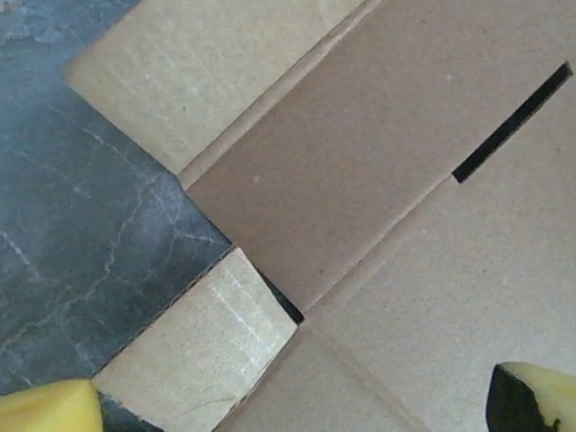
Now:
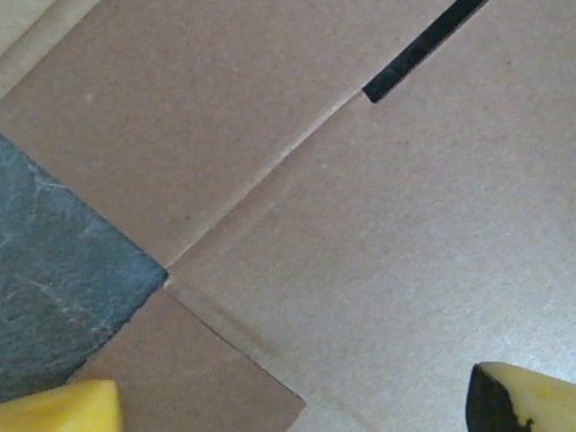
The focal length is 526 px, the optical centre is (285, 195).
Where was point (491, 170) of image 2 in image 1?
[547, 235]
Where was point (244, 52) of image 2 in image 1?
[369, 147]
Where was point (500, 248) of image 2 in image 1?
[557, 300]
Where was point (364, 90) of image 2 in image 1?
[453, 173]
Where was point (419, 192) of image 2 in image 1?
[493, 252]
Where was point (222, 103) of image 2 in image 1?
[353, 183]
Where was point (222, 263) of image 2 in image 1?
[347, 306]
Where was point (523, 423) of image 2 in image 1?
on the gripper
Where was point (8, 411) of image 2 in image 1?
on the gripper
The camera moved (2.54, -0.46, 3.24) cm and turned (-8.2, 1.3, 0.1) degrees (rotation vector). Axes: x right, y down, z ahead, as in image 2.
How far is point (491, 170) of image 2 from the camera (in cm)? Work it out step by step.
Match in image 1: (547, 235)
Lens distortion: small
Corrected for the turn = (547, 235) rotated by (8.2, -1.3, -0.1) degrees = (532, 159)
Disparity in x = 532 - 491 = 41 px
Pixels from centre = 532 - 285 = 247 px
Depth = (focal length · move right - pixels from centre · move ahead) / disparity = (526 · 2.54 - 247 · 3.24) / 41 = (1336.04 - 800.28) / 41 = 535.76 / 41 = 13.1 cm
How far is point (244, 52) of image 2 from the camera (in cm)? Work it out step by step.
Match in image 1: (369, 147)
Lens distortion: small
Corrected for the turn = (369, 147) rotated by (8.2, -1.3, -0.1) degrees = (358, 70)
Disparity in x = 358 - 244 = 114 px
Pixels from centre = 358 - 285 = 73 px
Depth = (focal length · move right - pixels from centre · move ahead) / disparity = (526 · 2.54 - 73 · 3.24) / 114 = (1336.04 - 236.52) / 114 = 1099.52 / 114 = 9.6 cm
